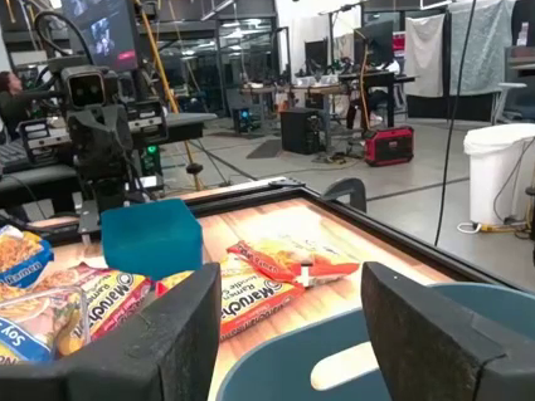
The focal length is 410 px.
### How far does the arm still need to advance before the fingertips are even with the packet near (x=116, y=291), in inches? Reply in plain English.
In the gripper's forward direction, the gap from the tips to the packet near (x=116, y=291) measures 11.3 in.

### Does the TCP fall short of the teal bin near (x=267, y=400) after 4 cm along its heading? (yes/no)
yes

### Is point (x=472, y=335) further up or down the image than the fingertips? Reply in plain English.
Point (x=472, y=335) is further down in the image.

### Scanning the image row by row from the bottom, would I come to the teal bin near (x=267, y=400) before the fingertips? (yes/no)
Yes.

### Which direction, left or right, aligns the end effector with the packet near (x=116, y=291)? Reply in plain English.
Relative to my fingers, the packet near (x=116, y=291) is on my left.

